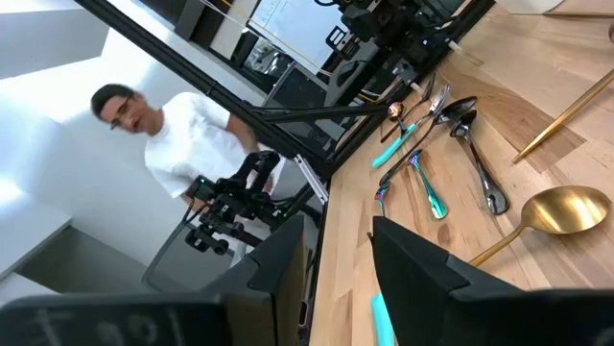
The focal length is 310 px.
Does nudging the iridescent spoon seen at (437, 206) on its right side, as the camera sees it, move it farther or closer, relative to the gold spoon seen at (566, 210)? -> farther
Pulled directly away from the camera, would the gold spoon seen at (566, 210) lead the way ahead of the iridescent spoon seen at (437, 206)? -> no
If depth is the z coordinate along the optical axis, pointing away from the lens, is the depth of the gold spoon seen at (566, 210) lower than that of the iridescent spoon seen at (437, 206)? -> yes
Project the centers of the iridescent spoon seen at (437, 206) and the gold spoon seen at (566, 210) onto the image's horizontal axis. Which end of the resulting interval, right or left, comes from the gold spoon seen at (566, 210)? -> right
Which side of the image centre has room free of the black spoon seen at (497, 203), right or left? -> left
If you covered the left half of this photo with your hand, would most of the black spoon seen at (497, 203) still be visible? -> yes
